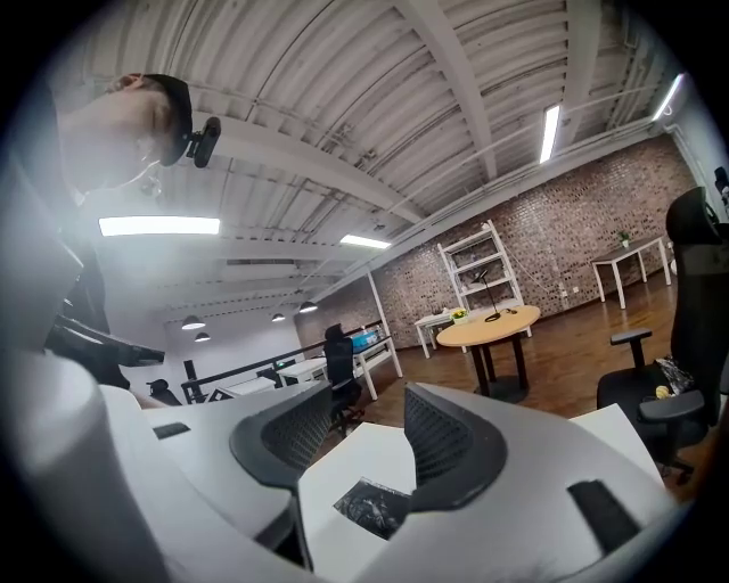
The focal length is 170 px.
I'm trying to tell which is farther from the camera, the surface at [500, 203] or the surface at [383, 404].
the surface at [500, 203]

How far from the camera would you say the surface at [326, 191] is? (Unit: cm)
215 cm

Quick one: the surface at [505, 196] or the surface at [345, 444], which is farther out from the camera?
the surface at [505, 196]

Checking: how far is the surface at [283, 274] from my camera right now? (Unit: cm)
368 cm

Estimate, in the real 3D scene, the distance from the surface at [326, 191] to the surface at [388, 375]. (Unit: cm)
320 cm

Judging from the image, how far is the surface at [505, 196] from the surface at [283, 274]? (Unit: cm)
486 cm

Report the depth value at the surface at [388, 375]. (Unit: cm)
301 cm

